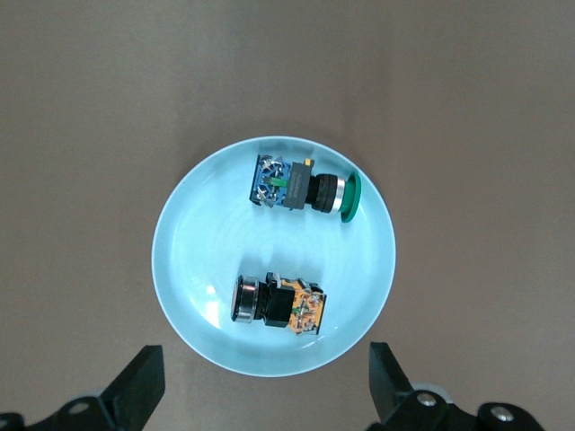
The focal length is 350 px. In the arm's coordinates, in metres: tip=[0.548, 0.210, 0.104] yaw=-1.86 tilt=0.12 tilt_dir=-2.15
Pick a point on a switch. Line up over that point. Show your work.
Switch: pixel (280, 303)
Where the gripper would land: (261, 290)
Error right in the picture ≈ 0.013 m
Error up in the picture ≈ -0.010 m
Picture right, in the arm's axes = (cos(yaw), sin(yaw)) = (cos(-1.86), sin(-1.86)) = (-0.285, -0.958)
Picture up, in the arm's axes = (-sin(yaw), cos(yaw)) = (0.958, -0.285)
Move = error right × picture right + error up × picture up = 0.013 × (-0.285, -0.958) + (-0.010) × (0.958, -0.285) = (-0.013, -0.010) m
Target = tip + move = (0.548, 0.210) + (-0.013, -0.010) = (0.535, 0.200) m
Length of the move = √((-0.013)² + (-0.010)²) = 0.016 m
Lined up to begin with (within 0.02 m)? 0.016 < 0.02, so yes
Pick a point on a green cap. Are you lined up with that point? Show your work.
Green cap: pixel (351, 197)
Where the gripper would land: (261, 290)
Error right in the picture ≈ 0.068 m
Error up in the picture ≈ 0.065 m
Picture right, in the arm's axes = (cos(yaw), sin(yaw)) = (cos(-1.86), sin(-1.86)) = (-0.285, -0.958)
Picture up, in the arm's axes = (-sin(yaw), cos(yaw)) = (0.958, -0.285)
Move = error right × picture right + error up × picture up = 0.068 × (-0.285, -0.958) + 0.065 × (0.958, -0.285) = (0.043, -0.084) m
Target = tip + move = (0.548, 0.210) + (0.043, -0.084) = (0.591, 0.126) m
Length of the move = √(0.043² + (-0.084)²) = 0.094 m
Lined up (within 0.02 m)? 0.094 ≥ 0.02, so no
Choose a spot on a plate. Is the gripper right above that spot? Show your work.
Plate: pixel (189, 252)
Where the gripper would land: (261, 290)
Error right in the picture ≈ -0.055 m
Error up in the picture ≈ 0.026 m
Picture right, in the arm's axes = (cos(yaw), sin(yaw)) = (cos(-1.86), sin(-1.86)) = (-0.285, -0.958)
Picture up, in the arm's axes = (-sin(yaw), cos(yaw)) = (0.958, -0.285)
Move = error right × picture right + error up × picture up = -0.055 × (-0.285, -0.958) + 0.026 × (0.958, -0.285) = (0.041, 0.045) m
Target = tip + move = (0.548, 0.210) + (0.041, 0.045) = (0.589, 0.255) m
Length of the move = √(0.041² + 0.045²) = 0.061 m
Lined up (within 0.02 m)? 0.061 ≥ 0.02, so no
